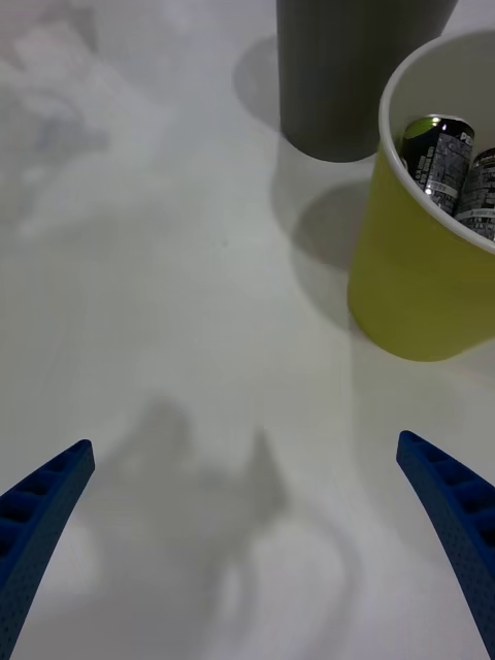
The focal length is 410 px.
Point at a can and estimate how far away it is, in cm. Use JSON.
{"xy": [438, 157], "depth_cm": 29.5}
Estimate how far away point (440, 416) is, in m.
0.406
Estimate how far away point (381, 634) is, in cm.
33.9
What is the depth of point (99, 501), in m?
0.379
